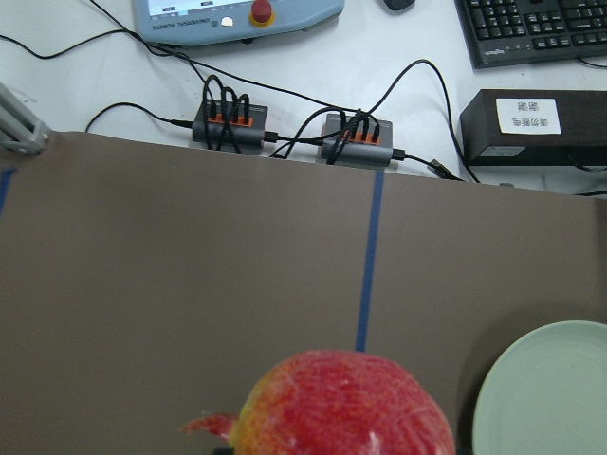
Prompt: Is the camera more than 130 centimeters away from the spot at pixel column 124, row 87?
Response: No.

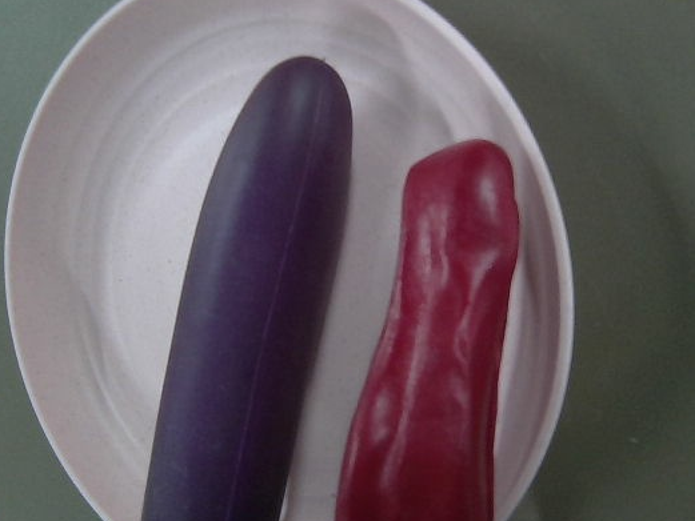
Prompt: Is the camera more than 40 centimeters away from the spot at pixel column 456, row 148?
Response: No.

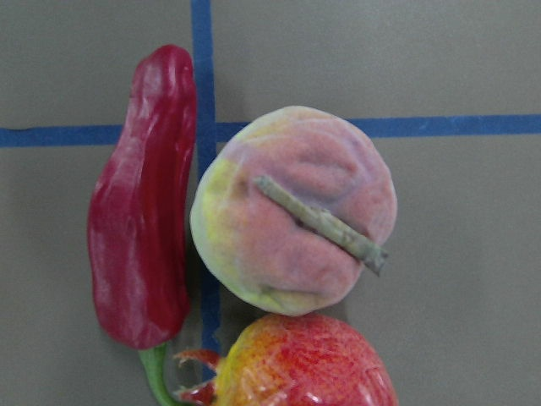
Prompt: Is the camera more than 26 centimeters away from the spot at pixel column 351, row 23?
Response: No.

